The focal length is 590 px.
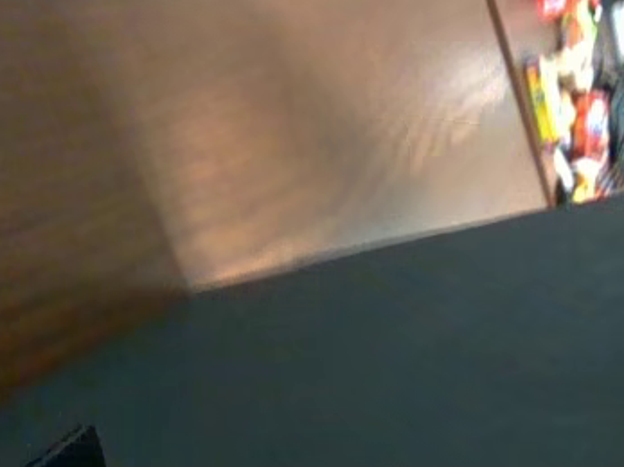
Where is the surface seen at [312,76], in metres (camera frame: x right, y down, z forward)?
(0.001, -0.127, 0.477)

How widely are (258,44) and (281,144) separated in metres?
0.075

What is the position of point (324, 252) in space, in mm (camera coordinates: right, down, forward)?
(11, 15, 450)

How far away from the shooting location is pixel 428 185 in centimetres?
59.9

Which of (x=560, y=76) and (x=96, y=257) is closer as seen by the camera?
(x=96, y=257)

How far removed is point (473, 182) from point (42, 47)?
1.659 ft

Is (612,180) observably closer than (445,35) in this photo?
No

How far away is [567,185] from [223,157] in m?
0.737

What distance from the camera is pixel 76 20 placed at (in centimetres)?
32.5

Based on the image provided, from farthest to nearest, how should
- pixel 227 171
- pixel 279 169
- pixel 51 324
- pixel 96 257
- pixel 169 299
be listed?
pixel 279 169 → pixel 227 171 → pixel 169 299 → pixel 96 257 → pixel 51 324

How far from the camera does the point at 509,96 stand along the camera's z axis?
0.841 m

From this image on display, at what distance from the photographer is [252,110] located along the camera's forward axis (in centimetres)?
41.8

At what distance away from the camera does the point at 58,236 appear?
0.973ft

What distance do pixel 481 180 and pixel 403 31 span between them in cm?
20.6

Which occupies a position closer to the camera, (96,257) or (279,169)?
(96,257)

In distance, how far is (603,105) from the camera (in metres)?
1.028

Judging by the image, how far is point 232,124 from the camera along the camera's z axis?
1.311 feet

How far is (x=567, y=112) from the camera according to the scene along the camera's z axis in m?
0.960

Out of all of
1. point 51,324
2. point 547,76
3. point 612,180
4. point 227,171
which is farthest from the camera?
point 612,180

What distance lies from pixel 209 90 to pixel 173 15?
49 mm

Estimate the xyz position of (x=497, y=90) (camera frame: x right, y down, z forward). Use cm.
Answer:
(26.0, -20.0, 80.2)

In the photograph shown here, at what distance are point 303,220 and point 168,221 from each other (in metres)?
0.119

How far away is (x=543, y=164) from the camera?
0.891m
